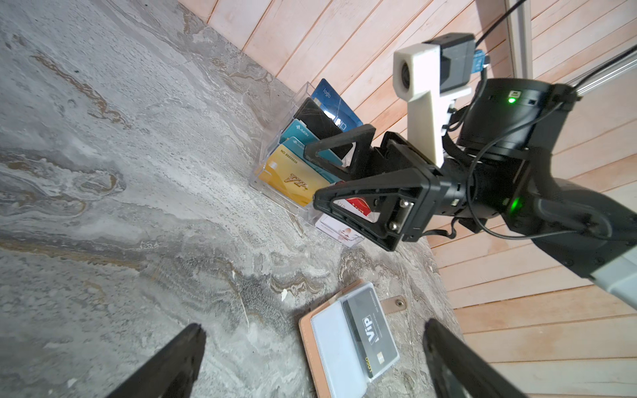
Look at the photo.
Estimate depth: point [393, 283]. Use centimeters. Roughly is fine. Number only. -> 44
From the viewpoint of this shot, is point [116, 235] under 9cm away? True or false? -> false
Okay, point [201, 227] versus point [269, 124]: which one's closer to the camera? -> point [201, 227]
